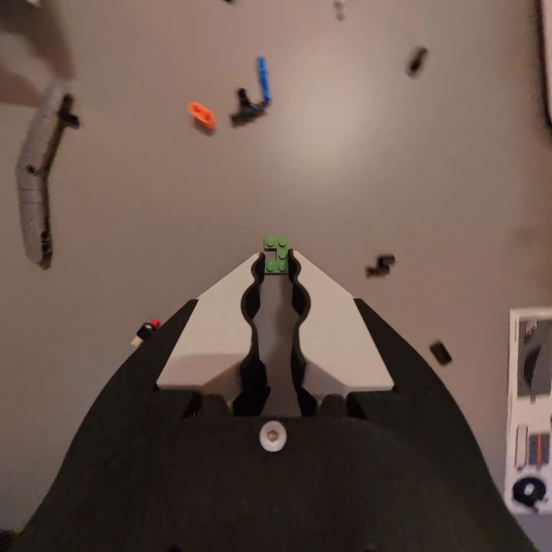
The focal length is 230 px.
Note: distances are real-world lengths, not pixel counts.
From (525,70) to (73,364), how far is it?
0.353m

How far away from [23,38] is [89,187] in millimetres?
96

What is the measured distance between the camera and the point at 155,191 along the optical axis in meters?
0.153

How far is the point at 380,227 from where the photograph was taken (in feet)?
0.505

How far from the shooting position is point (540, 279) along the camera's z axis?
15.5 cm

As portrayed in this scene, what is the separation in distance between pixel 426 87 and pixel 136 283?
227mm

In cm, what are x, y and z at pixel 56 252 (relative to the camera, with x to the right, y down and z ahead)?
(-14.8, -1.6, 15.6)

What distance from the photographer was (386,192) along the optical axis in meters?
0.152

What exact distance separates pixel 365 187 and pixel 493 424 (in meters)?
0.190

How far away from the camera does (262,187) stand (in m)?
0.152

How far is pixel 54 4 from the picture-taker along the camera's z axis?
0.142 meters

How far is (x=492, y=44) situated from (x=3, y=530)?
47.5 cm

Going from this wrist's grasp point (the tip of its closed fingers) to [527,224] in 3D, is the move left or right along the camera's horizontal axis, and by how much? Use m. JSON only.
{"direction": "right", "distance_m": 0.165}

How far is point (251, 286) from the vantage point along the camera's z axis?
10.1 centimetres

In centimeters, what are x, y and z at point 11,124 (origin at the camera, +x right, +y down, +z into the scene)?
(-17.0, -9.7, 14.9)

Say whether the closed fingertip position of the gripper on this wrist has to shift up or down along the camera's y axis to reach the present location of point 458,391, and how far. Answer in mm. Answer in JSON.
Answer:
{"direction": "down", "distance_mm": 96}

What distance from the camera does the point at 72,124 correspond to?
0.489 feet

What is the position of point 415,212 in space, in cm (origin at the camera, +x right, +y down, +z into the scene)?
(9.2, -4.2, 15.3)

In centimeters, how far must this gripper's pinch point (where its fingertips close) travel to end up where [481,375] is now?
16.6

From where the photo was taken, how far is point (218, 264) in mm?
157

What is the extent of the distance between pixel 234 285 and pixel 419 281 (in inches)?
5.02

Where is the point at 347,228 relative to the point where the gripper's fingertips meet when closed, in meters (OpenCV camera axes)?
(0.047, -0.017, 0.002)
